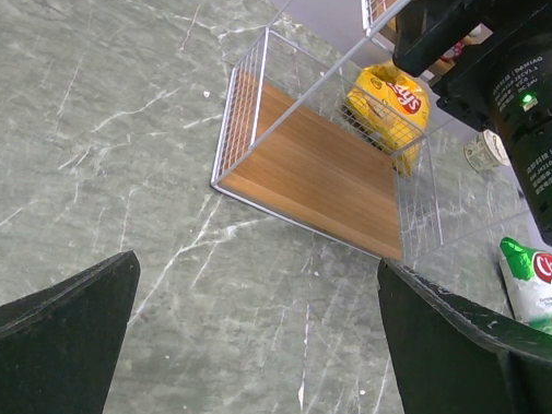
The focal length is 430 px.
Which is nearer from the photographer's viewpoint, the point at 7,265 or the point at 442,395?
the point at 442,395

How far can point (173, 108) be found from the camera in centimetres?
49.0

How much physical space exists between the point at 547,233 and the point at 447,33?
13.1 centimetres

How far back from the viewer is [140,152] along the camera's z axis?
0.440m

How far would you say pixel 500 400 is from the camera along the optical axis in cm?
6.8

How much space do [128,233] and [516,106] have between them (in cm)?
32.3

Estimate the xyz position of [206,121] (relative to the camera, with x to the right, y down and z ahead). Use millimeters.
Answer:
(-83, -101, 511)

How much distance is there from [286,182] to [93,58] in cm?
25.6

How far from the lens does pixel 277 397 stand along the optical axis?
41.4 centimetres

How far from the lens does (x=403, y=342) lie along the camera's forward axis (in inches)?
4.64

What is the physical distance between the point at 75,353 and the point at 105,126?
36.6cm

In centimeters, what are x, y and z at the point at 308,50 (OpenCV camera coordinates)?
(5.4, -25.9, 71.4)

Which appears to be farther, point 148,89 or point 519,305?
point 519,305

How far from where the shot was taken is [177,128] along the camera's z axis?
48.1 centimetres

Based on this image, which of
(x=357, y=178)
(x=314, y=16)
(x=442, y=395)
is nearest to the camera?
(x=442, y=395)

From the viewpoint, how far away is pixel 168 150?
461 millimetres

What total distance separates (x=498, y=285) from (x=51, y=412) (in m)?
0.812

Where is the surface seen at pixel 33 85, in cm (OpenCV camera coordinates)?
(-22.9, -11.5, 40.1)

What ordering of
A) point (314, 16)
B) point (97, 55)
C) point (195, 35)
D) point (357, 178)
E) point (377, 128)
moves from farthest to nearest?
1. point (314, 16)
2. point (377, 128)
3. point (357, 178)
4. point (195, 35)
5. point (97, 55)

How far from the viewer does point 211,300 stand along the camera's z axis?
1.364ft

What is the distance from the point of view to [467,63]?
0.829 feet

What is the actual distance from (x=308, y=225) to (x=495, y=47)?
1.056 feet

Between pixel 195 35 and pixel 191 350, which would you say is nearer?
pixel 191 350
